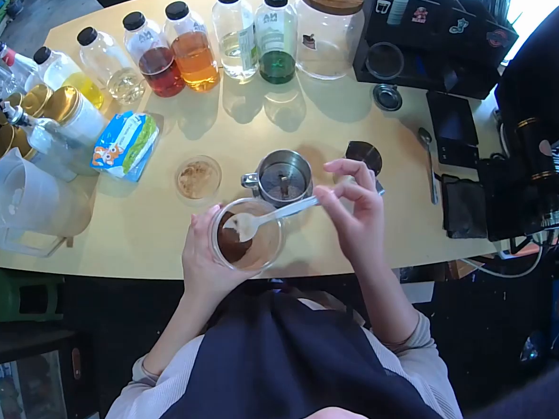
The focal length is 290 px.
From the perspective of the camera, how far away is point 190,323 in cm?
38.6

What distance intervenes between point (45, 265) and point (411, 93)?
976 mm

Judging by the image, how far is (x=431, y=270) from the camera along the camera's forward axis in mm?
1212

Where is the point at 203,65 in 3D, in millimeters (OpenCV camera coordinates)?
(-150, -306, 546)

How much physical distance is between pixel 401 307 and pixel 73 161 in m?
0.679

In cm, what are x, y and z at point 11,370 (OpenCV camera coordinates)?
(-116.0, 76.5, 73.4)

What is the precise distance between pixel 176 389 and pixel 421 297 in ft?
3.918

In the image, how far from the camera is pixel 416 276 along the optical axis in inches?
47.06

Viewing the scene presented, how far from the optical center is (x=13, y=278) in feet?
3.335

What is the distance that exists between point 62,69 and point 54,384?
1.551 meters

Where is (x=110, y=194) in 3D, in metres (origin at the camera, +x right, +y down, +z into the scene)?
(-0.360, -0.033, 0.550)

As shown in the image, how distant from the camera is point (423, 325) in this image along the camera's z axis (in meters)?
0.383

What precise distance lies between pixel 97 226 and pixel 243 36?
1.632 ft

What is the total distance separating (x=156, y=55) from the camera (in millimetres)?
497

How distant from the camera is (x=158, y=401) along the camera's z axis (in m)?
0.223

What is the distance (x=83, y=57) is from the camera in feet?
1.406

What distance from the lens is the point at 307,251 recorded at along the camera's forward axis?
21.37 inches
